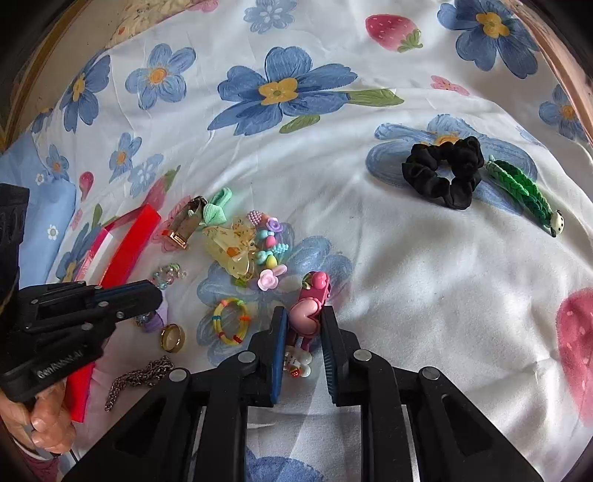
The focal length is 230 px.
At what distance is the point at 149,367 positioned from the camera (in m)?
0.131

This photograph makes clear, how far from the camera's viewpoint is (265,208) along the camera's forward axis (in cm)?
18.7

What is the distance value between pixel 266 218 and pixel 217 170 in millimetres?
129

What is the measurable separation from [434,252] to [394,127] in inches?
6.61

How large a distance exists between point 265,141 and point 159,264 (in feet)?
0.605

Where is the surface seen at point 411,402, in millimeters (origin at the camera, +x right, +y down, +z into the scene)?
(39, 52, 61)

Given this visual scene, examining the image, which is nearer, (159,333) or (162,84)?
(159,333)

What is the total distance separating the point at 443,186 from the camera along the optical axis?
4.86 inches

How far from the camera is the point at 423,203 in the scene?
135 millimetres

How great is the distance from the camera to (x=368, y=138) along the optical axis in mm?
209

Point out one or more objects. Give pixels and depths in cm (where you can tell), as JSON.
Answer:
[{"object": "pink heart hair clip", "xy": [306, 315], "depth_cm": 11.6}, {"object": "black scrunchie", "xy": [443, 172], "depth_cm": 13.9}, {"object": "gold ring", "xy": [172, 337]}, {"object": "green braided clip", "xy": [522, 189]}, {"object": "metal chain", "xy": [137, 377]}, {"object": "small rainbow band", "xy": [230, 320]}]

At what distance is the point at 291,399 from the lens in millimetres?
98

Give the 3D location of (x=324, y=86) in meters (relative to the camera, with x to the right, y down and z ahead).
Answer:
(0.041, -0.284, 0.311)

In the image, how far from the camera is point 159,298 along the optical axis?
5.65 inches

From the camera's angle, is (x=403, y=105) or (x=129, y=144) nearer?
(x=403, y=105)

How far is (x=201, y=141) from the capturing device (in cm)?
33.9

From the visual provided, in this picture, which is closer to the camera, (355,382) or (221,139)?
(355,382)

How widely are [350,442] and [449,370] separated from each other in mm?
57
